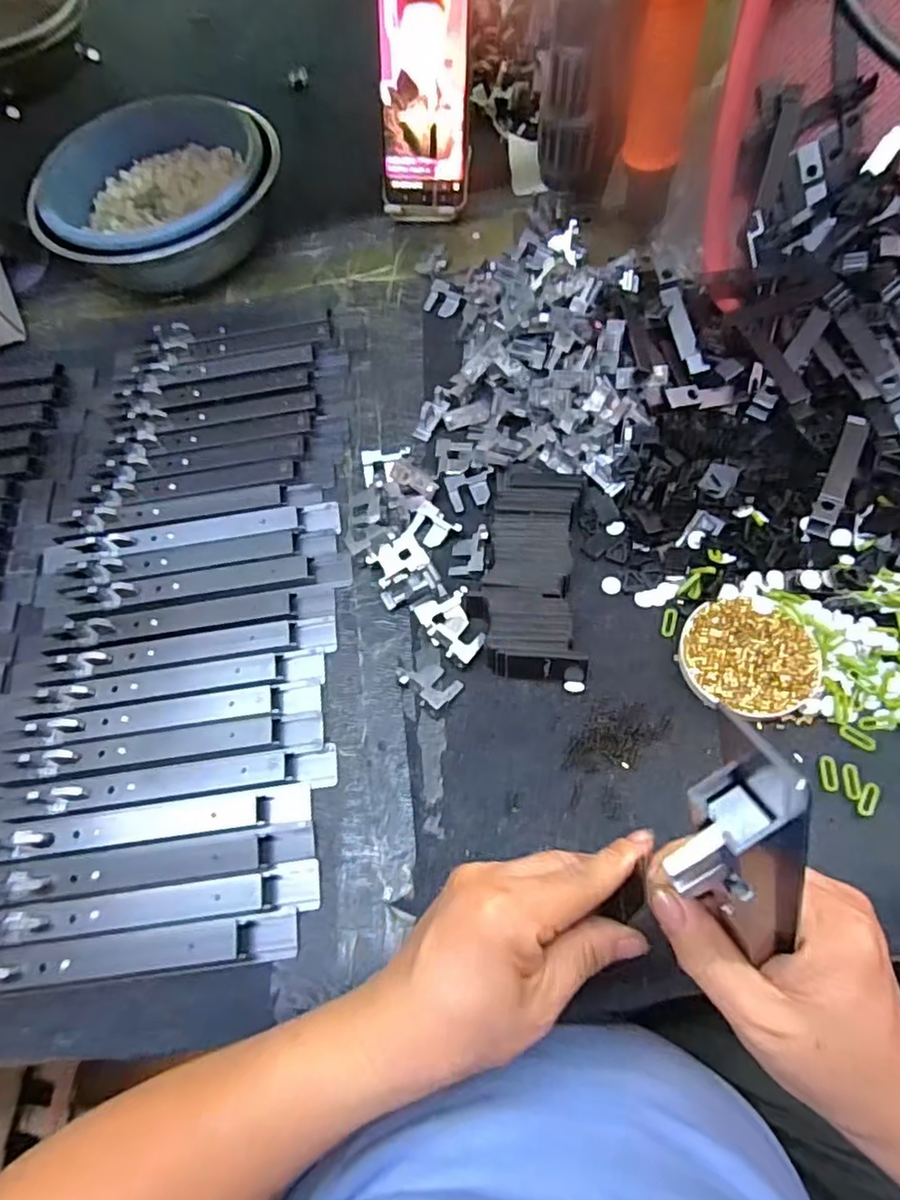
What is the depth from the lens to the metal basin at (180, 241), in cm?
61.2
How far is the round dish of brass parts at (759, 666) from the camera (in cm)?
37.8
